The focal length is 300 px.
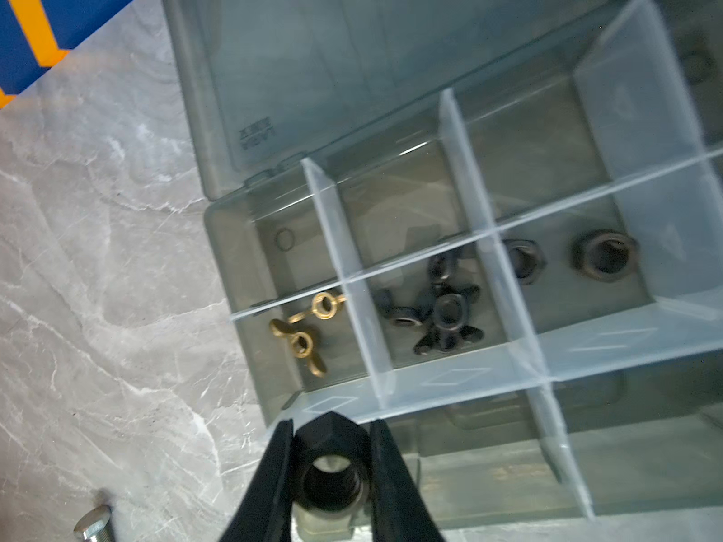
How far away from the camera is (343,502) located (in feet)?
0.250

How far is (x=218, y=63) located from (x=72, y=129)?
0.163 meters

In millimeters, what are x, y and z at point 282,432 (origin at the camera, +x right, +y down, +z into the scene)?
(-22, 41, 82)

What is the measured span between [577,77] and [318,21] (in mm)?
161

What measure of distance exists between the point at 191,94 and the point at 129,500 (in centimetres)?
34.5

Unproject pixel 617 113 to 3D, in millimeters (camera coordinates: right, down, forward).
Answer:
(121, -71, 157)

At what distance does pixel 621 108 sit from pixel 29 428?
541 mm

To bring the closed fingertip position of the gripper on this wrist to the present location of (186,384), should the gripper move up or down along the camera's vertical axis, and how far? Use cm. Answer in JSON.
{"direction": "down", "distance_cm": 4.2}

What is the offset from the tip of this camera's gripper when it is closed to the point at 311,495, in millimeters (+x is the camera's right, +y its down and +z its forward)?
(-1, 1, -24)

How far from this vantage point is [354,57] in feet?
0.654

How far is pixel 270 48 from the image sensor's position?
0.209 m

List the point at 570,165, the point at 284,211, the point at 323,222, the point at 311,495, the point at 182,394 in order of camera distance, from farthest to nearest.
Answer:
the point at 182,394, the point at 284,211, the point at 570,165, the point at 323,222, the point at 311,495

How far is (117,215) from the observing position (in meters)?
0.248

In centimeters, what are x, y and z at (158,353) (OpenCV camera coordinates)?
(-17.8, 6.7, 25.0)

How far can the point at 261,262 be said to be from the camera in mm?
220

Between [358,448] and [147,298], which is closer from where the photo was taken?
[358,448]

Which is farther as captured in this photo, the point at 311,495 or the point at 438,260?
the point at 438,260

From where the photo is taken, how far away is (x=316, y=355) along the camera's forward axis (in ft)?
0.688

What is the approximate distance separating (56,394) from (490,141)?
1.436 feet

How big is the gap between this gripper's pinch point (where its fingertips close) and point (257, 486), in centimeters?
3.6

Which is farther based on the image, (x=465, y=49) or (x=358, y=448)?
(x=465, y=49)

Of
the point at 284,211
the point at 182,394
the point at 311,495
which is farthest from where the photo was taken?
the point at 182,394

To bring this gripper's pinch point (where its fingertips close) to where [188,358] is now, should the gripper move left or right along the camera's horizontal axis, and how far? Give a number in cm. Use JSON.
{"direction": "left", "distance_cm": 13.6}

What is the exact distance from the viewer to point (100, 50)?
240mm

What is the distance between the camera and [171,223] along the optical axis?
23.8 centimetres

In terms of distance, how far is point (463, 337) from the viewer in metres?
0.189

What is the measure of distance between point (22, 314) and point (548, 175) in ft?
1.565
